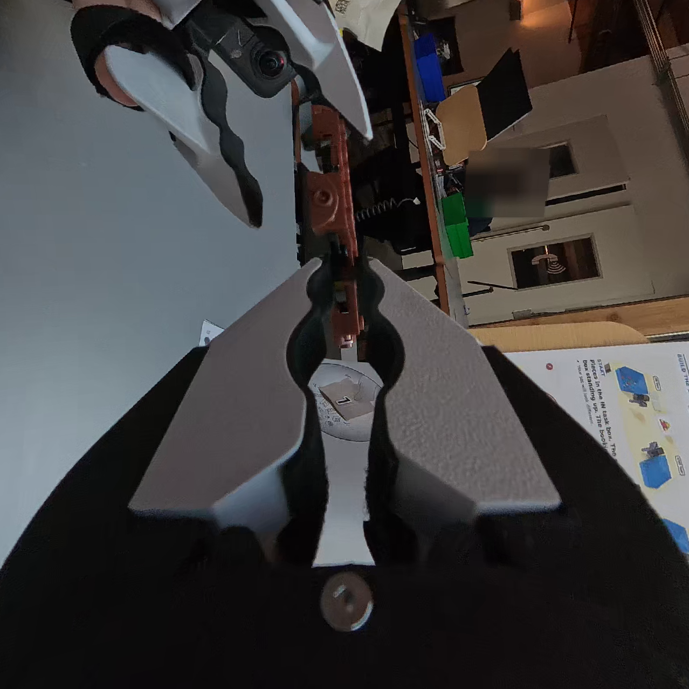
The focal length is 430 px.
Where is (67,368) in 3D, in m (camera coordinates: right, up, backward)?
(-0.135, -0.010, -0.218)

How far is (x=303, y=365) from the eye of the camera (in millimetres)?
100

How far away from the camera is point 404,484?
0.239ft

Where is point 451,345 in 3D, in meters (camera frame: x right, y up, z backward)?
(0.023, 0.000, -0.095)

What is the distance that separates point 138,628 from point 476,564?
0.041 m

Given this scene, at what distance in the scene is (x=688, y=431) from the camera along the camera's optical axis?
15.90 inches

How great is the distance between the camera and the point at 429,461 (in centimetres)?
7.3

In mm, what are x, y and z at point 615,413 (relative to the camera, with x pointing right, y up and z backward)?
(254, -61, -410)

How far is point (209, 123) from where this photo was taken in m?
0.177

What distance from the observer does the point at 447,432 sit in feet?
0.253

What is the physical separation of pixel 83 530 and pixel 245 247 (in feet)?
1.108

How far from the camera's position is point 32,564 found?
0.203 feet

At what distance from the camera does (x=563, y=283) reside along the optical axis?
14.191 feet

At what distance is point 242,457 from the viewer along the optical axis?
7.4 centimetres
